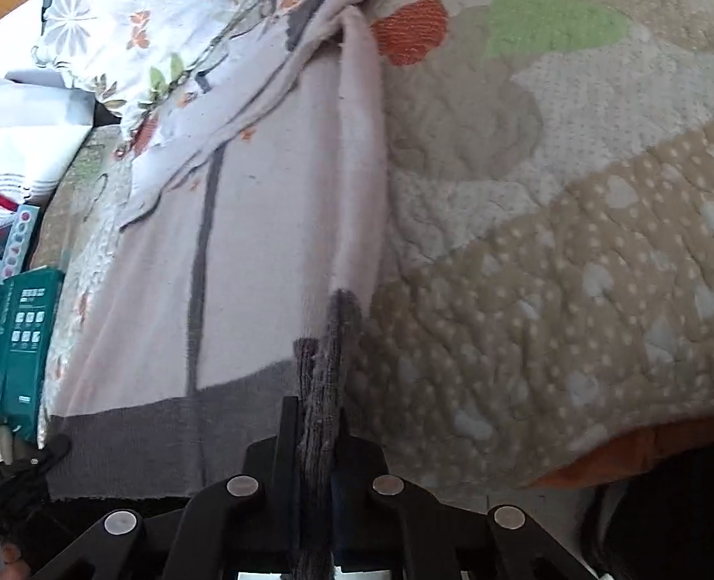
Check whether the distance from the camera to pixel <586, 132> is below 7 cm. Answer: nope
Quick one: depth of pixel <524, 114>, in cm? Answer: It's about 16.4 cm away.
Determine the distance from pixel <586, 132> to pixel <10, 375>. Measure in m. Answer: Around 0.864 m.
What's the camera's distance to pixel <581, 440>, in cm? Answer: Estimated at 11.3 cm.
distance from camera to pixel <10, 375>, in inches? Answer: Its depth is about 20.2 in.
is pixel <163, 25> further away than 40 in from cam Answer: nope
